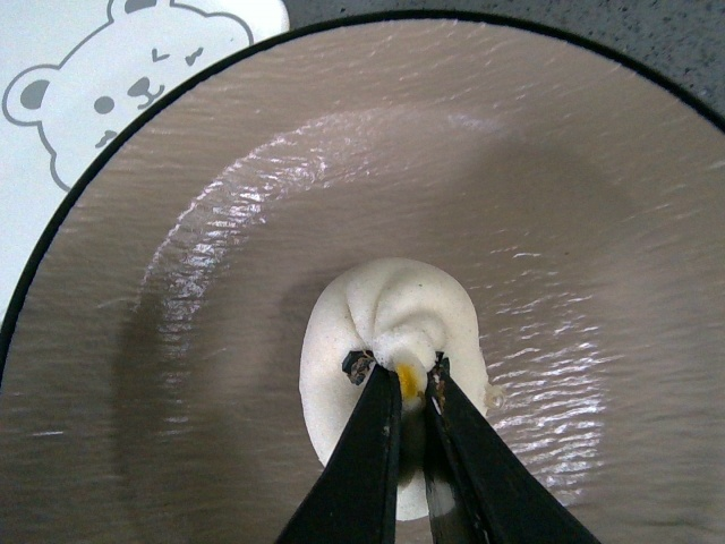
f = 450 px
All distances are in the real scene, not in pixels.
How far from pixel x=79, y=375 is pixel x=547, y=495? 4.7 inches
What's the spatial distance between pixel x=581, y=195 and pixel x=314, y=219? 3.2 inches
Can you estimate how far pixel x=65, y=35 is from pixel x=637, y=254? 10.8 inches
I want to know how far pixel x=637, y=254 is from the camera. 5.0 inches
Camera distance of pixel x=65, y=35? 8.9 inches
